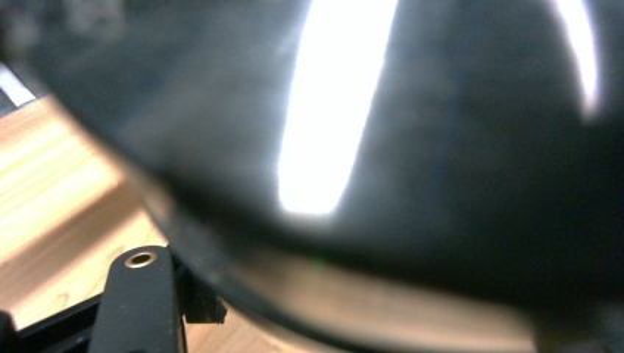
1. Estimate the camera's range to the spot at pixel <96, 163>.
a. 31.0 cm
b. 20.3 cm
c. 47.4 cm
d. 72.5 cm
a.
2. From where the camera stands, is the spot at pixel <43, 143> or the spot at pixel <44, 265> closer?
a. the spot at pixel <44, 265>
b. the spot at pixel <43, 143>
a.
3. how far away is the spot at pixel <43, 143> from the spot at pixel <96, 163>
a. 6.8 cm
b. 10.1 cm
a.
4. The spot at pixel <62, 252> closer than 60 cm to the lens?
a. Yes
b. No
a.
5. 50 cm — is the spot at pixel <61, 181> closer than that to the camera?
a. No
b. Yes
b.
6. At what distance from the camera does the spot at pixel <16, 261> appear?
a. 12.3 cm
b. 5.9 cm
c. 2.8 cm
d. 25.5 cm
d.
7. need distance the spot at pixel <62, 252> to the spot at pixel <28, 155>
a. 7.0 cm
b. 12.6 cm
b.
